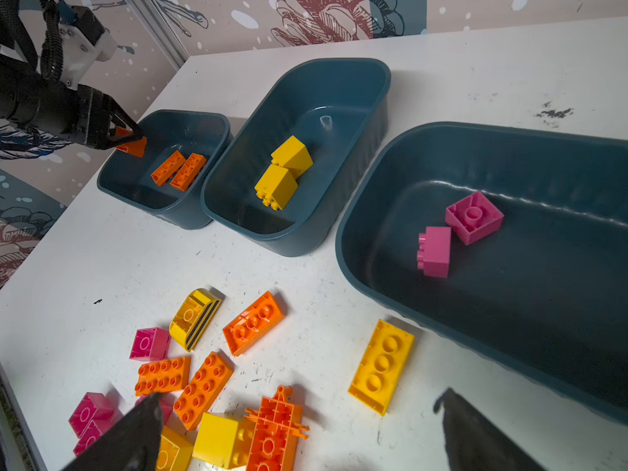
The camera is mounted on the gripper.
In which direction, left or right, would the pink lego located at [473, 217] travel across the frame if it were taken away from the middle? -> right
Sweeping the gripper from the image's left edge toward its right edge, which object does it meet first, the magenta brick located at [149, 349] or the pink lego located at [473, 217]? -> the magenta brick
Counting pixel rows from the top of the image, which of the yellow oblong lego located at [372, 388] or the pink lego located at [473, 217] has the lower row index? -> the pink lego
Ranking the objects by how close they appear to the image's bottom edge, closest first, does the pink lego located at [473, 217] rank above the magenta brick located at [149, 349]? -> no
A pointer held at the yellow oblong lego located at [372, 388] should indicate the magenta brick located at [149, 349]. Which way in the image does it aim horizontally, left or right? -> left
